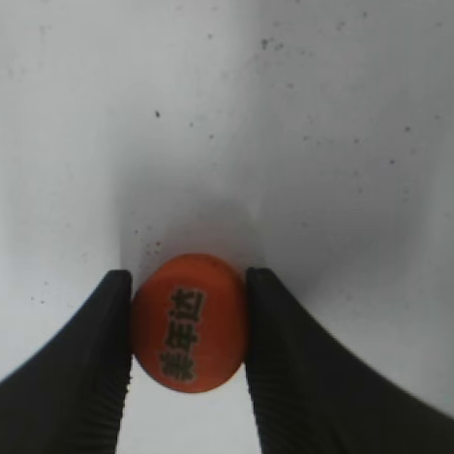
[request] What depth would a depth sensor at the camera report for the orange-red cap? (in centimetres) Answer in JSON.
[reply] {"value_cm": 10.6}
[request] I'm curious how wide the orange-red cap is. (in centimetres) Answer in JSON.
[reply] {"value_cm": 2.6}
